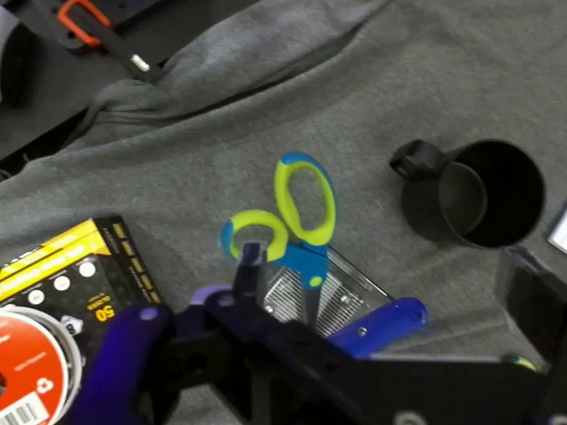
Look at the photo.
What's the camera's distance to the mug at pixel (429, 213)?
332 millimetres
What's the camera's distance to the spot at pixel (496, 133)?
417 millimetres
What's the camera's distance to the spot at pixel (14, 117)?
407 millimetres
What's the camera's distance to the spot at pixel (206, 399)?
397 millimetres
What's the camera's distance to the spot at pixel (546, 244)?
417 millimetres
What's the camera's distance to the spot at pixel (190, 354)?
111 millimetres
